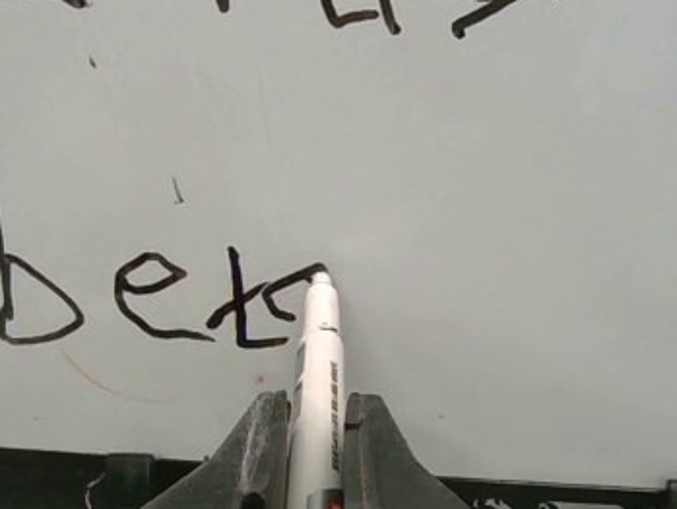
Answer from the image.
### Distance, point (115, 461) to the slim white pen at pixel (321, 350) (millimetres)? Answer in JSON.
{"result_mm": 92}

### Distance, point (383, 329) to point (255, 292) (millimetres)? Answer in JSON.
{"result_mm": 34}

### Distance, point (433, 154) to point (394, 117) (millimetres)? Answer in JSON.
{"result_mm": 12}

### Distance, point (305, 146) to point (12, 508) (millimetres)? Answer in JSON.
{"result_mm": 158}

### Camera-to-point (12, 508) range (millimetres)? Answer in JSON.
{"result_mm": 265}

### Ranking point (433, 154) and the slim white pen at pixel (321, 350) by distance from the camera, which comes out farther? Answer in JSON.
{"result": "point (433, 154)"}

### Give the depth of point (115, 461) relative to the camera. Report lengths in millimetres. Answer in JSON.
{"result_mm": 229}

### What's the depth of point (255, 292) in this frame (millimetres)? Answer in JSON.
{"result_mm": 214}

